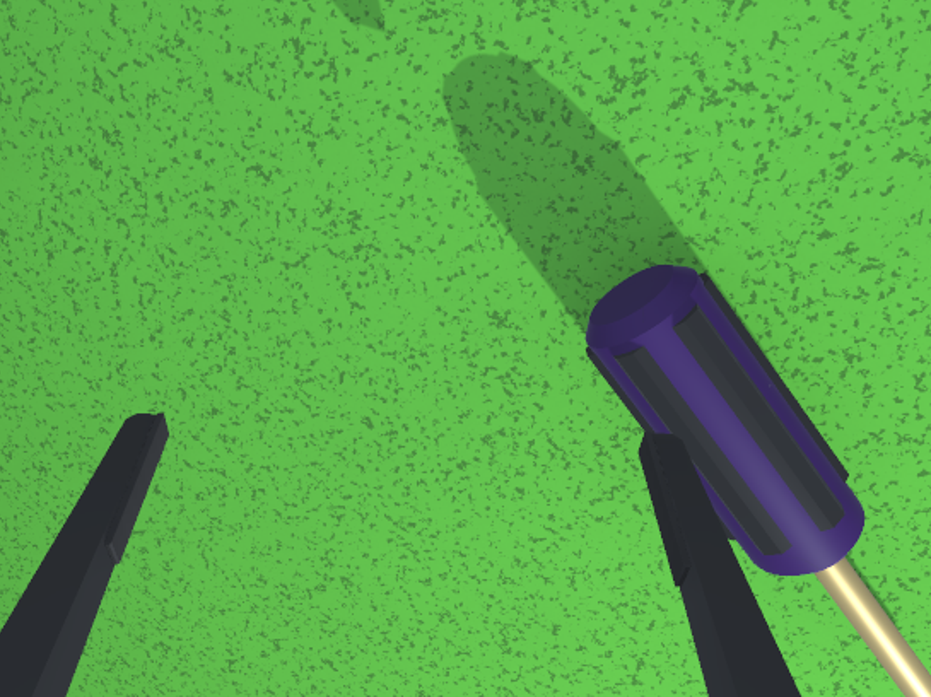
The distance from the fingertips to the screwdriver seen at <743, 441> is 2.4 inches.
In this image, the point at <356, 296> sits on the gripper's left.
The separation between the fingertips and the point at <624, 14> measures 3.3 inches.
